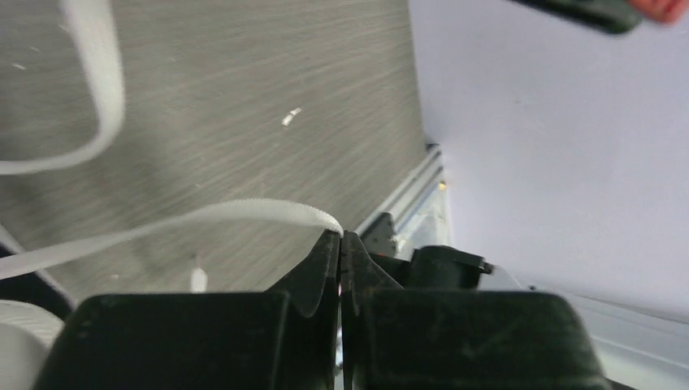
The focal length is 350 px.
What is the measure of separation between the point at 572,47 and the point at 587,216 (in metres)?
0.25

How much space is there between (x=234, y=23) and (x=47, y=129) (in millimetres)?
145

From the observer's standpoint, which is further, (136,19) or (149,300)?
(136,19)

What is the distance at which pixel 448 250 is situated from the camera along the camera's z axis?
340mm

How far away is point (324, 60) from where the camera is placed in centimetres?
35.0

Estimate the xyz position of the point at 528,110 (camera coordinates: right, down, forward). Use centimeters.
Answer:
(26.6, -12.3, 50.5)

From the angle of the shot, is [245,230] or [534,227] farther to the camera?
[534,227]

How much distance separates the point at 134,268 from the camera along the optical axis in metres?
0.22

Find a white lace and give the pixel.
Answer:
[244, 210]

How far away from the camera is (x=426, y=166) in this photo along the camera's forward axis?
0.58 meters

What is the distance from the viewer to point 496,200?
602mm

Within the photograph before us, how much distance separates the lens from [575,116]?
47.6 cm

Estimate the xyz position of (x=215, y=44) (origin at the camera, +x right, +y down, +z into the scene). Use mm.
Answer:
(-92, -109, 251)

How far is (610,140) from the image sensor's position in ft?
1.53

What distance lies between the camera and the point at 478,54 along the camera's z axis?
502mm

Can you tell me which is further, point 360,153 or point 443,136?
point 443,136

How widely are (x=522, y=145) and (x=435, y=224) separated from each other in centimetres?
19.2

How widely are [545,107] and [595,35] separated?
0.10 metres
